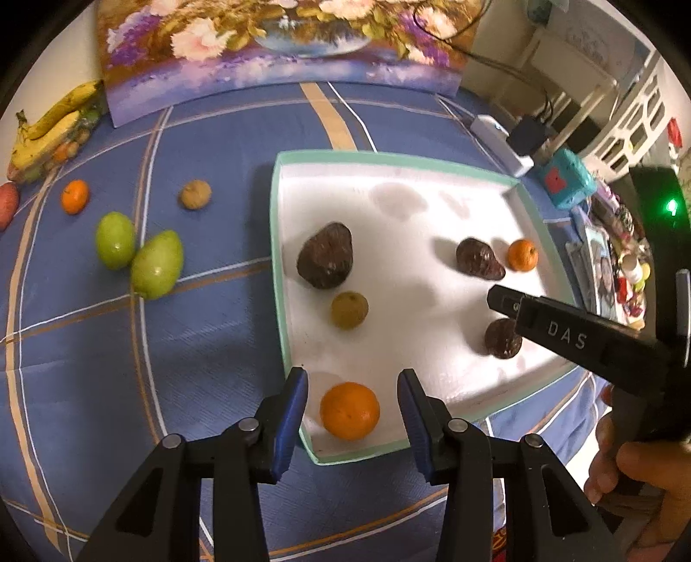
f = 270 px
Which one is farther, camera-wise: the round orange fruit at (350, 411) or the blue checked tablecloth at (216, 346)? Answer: the blue checked tablecloth
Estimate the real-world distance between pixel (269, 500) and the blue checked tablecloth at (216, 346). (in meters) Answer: around 0.112 m
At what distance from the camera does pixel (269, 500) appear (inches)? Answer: around 5.4 in
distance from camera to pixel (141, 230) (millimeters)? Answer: around 174 mm
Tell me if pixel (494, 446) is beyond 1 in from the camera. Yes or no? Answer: yes
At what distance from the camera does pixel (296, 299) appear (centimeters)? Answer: around 18.4 cm
